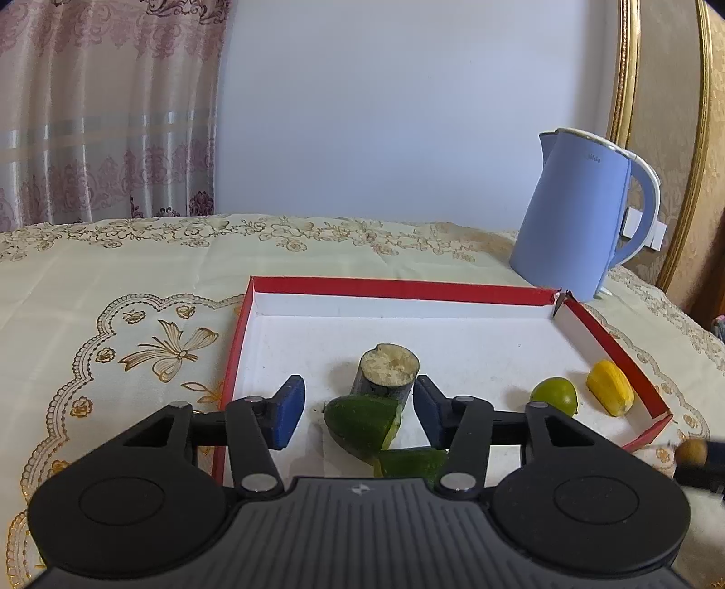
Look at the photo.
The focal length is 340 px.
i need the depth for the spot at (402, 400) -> 18.9 cm.
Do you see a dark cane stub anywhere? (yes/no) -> Yes.
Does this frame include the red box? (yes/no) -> Yes.
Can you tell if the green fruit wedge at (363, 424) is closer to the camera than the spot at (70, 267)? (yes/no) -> Yes.
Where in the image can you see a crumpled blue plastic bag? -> No crumpled blue plastic bag visible.
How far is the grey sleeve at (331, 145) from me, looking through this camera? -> Not found.
